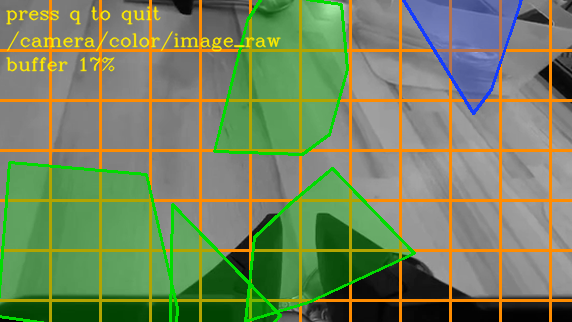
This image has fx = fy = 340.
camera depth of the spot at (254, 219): 0.199 meters.
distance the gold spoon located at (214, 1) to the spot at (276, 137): 0.203 meters.
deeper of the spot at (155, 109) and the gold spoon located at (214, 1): The gold spoon located at (214, 1).
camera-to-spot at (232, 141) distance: 0.236 meters.
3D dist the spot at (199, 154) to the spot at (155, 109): 0.051 meters.
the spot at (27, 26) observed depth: 0.261 meters.
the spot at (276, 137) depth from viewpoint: 0.249 meters.
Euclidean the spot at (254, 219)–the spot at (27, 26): 0.245 meters.
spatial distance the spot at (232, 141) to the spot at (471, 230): 0.178 meters.
